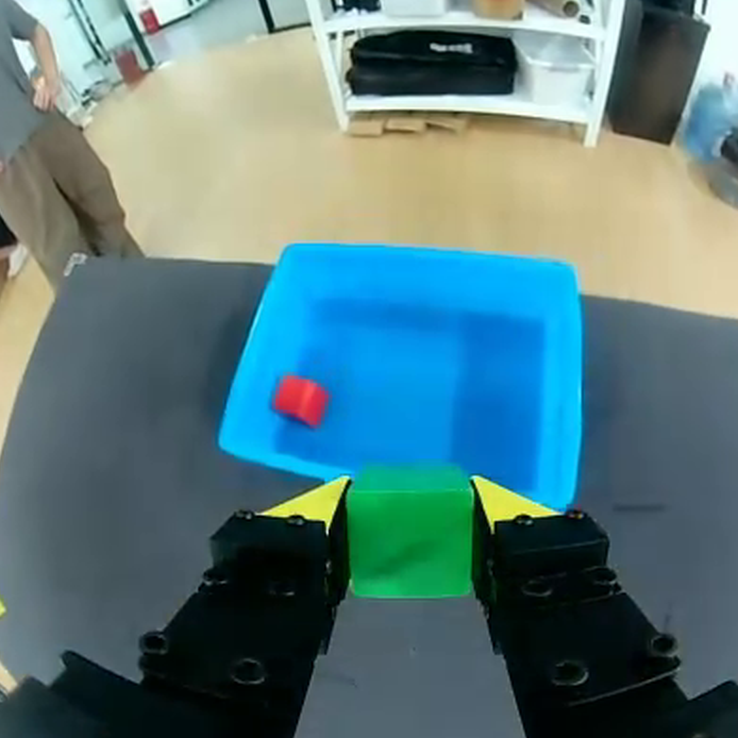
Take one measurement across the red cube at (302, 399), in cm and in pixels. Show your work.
True size ~ 4.1 cm
Opposite edges: (276, 389), (325, 409)
Size in the image = sqrt((325 - 276)**2 + (409 - 389)**2) = 53 px
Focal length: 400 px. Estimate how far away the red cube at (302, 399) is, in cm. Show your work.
Distance from the camera = focal length * true size / size in the image = 400 * 4.1 / 53 = 30.9 cm
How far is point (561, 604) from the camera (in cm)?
6.2
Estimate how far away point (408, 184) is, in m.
1.451
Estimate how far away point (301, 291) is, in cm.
32.3
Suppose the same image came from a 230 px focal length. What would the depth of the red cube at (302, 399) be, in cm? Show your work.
Distance from the camera = focal length * true size / size in the image = 230 * 4.1 / 53 = 17.8 cm
